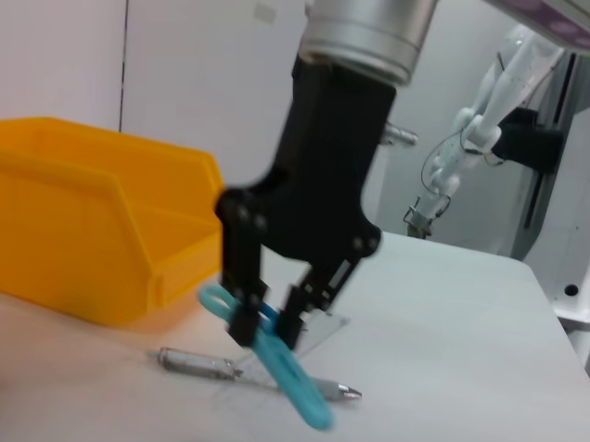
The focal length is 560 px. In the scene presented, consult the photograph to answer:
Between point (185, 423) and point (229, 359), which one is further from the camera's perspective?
point (229, 359)

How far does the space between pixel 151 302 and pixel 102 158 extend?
189mm

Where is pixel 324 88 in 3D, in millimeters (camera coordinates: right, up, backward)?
(12, 56, -239)

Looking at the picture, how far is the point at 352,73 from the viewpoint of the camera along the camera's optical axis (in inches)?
9.35

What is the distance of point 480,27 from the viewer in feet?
7.007

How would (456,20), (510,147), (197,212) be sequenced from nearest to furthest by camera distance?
(197,212)
(510,147)
(456,20)

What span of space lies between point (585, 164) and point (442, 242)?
0.625m

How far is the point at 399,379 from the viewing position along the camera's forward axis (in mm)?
411

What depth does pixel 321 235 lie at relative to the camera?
0.263 meters

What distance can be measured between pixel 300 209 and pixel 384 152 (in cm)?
56.1

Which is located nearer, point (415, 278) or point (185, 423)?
point (185, 423)

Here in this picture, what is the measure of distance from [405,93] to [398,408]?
200.7 centimetres

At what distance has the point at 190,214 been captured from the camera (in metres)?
0.500

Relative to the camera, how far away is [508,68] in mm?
1755

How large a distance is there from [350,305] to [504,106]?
1.424 m

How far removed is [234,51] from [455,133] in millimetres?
1278

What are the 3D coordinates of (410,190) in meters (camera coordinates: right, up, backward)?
(0.474, 0.126, -2.330)

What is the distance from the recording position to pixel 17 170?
396 mm

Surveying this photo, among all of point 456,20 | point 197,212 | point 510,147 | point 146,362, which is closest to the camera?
point 146,362

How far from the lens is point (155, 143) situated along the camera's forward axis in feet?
1.651

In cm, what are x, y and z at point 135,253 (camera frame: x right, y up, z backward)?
(-10.6, -2.2, -37.8)

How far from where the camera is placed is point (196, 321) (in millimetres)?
449

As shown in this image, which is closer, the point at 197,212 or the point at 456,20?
the point at 197,212
